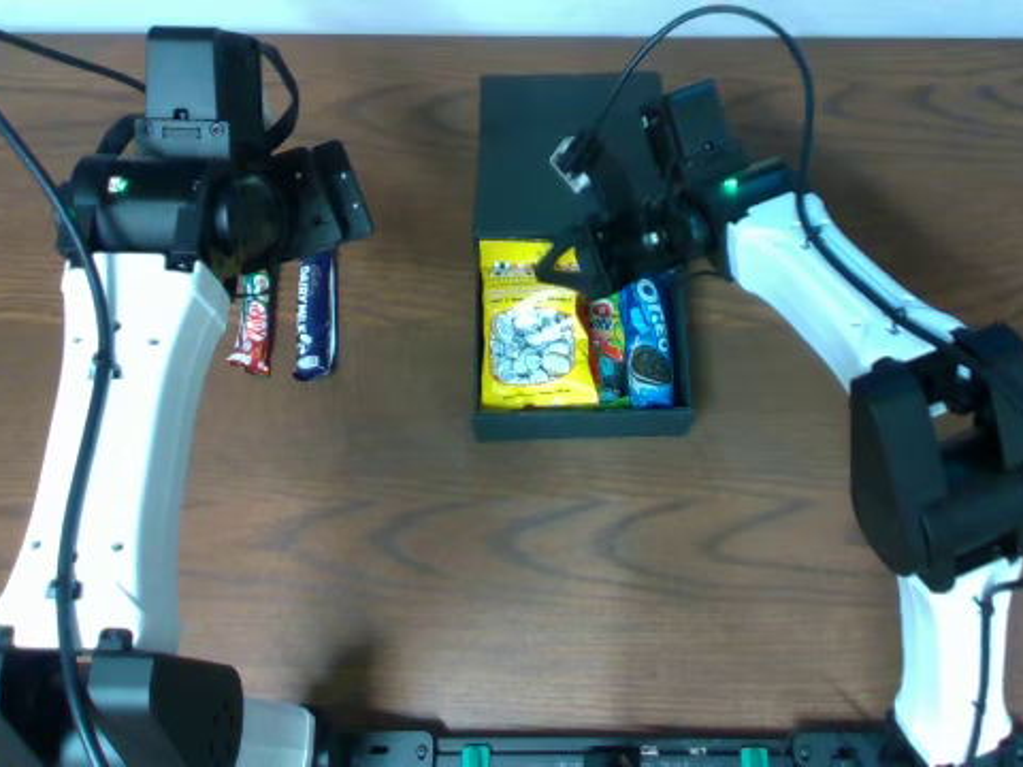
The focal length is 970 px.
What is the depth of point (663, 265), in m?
0.79
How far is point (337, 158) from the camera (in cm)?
66.7
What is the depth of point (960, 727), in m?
0.64
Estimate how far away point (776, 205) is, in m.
0.65
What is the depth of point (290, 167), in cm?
64.0
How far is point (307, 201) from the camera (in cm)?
64.4
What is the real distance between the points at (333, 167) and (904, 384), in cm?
40.4
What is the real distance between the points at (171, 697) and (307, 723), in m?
0.29
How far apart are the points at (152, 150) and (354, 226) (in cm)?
16.9
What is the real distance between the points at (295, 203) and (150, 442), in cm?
26.0
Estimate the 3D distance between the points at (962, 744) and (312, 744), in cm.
44.3
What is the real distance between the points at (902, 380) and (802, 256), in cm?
12.7
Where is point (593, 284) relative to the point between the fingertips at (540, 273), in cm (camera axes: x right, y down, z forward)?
4.7, 1.8, -8.2
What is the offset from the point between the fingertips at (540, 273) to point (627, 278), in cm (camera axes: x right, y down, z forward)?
7.5, 1.1, -7.0
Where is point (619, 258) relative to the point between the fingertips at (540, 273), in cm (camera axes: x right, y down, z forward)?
6.8, -0.3, -7.9
